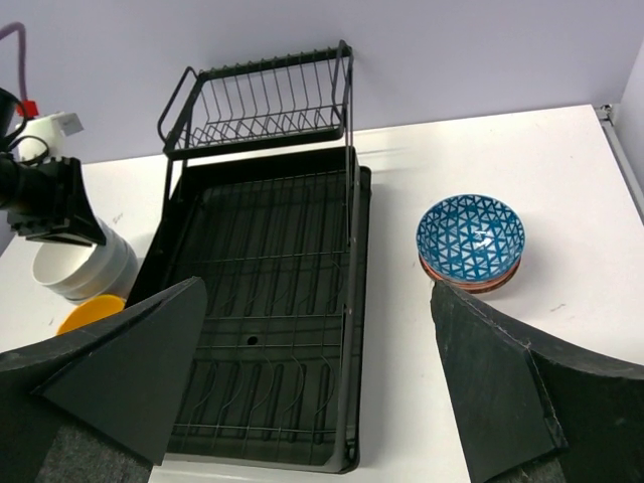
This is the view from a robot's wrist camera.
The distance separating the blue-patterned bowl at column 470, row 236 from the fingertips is 39.2 cm.
